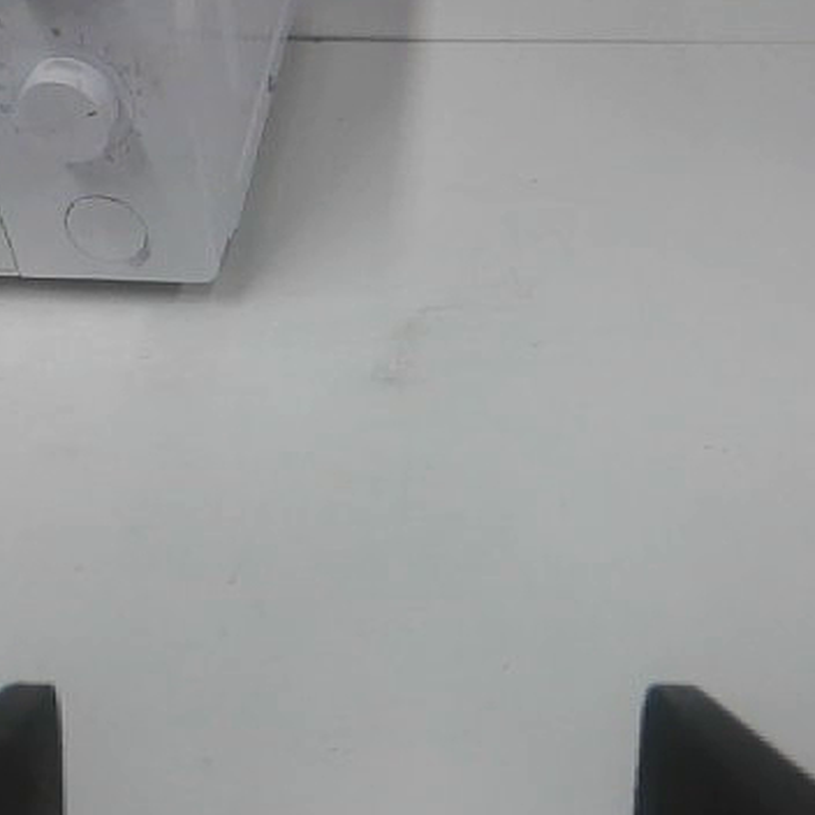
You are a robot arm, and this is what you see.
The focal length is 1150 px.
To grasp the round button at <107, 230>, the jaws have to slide left.
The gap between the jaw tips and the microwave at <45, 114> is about 0.39 m.
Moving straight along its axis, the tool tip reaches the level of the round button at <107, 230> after 0.41 m.
